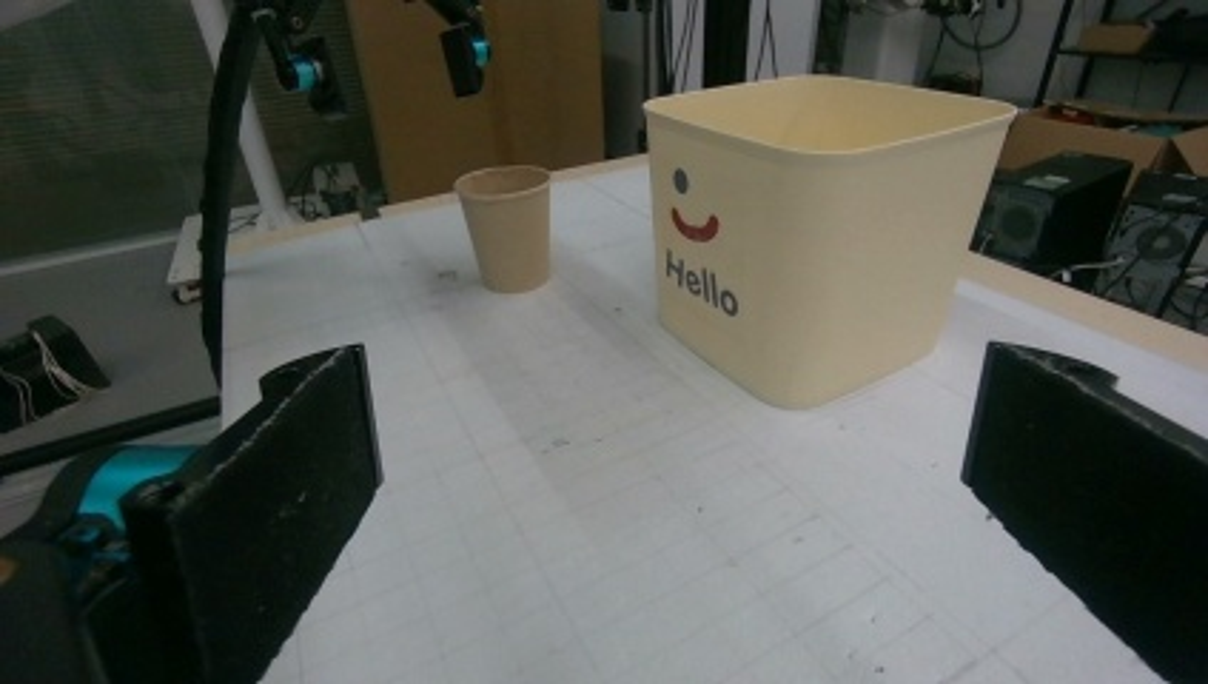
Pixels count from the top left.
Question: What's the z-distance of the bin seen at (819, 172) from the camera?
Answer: about 269 mm

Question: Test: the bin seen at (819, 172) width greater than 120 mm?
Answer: yes

